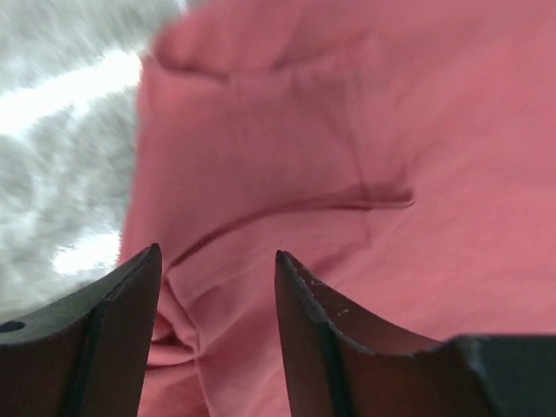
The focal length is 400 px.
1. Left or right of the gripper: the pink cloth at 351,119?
Right for the pink cloth at 351,119.
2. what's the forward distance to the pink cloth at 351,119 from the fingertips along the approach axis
63 mm from the fingertips.
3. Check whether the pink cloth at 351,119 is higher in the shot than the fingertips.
Yes.
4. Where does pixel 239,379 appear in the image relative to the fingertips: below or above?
In the image, pixel 239,379 is below the fingertips.
